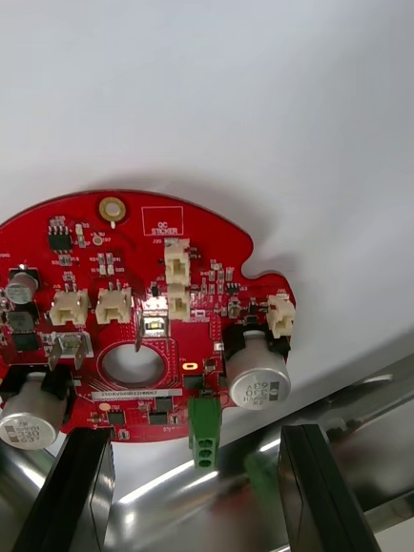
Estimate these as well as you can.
Behind the surface at (315, 254), at a greater camera distance, sits the surface at (158, 454), by 0.03 metres.
Taking depth into account, the surface at (21, 282) and the circuit board seen at (134, 328) are 0.03 metres apart.
The circuit board seen at (134, 328) is at a depth of 0.10 metres.
Given the surface at (115, 410) and the surface at (215, 75), the farther one from the lens is the surface at (115, 410).
